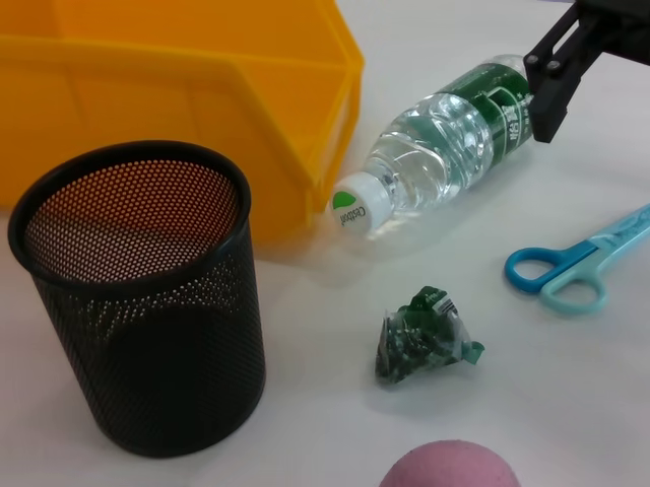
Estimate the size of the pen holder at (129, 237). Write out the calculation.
Physical size: about 12.7 cm
Opposite edges: (97, 151), (234, 430)
Size in pixels = sqrt((234 - 97)^2 + (430 - 151)^2) = 311 px
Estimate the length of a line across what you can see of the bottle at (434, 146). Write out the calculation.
Physical size: about 5.6 cm
Opposite edges: (410, 109), (462, 189)
Size in pixels = sqrt((462 - 410)^2 + (189 - 109)^2) = 95 px
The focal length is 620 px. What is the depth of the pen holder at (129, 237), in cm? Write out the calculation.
Distance = focal length * physical size / size in pixels = 620 * 12.7 / 311 = 25.3 cm
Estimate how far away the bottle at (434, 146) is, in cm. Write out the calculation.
Distance = focal length * physical size / size in pixels = 620 * 5.6 / 95 = 36.5 cm
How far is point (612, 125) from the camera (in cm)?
45.4
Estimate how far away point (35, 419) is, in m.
0.273
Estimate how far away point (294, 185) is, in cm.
30.5
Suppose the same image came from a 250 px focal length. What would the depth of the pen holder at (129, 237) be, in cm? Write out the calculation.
Distance = focal length * physical size / size in pixels = 250 * 12.7 / 311 = 10.2 cm
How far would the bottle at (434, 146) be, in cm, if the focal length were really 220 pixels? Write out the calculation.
Distance = focal length * physical size / size in pixels = 220 * 5.6 / 95 = 13.0 cm
